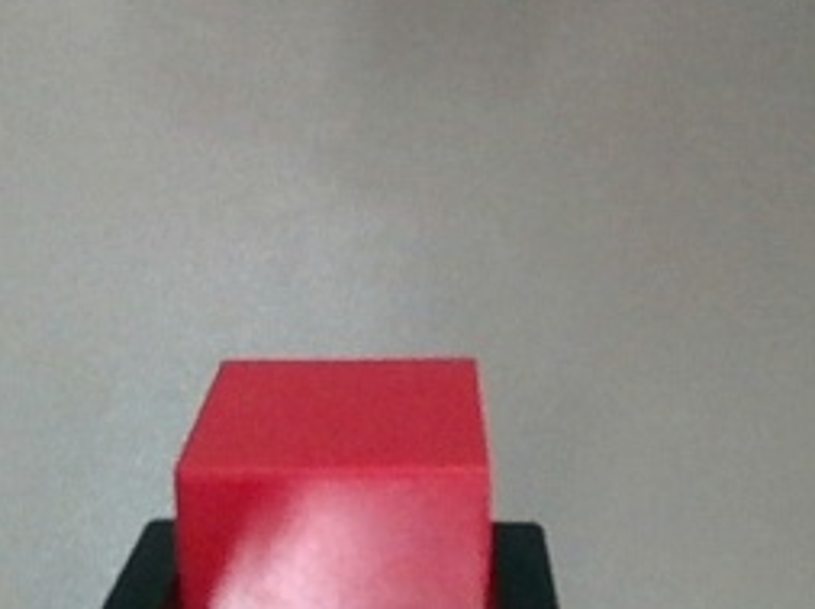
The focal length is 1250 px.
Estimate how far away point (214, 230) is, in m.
0.286
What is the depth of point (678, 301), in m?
0.289
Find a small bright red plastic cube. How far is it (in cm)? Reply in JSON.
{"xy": [330, 475], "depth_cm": 13.6}
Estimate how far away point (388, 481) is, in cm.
13.6
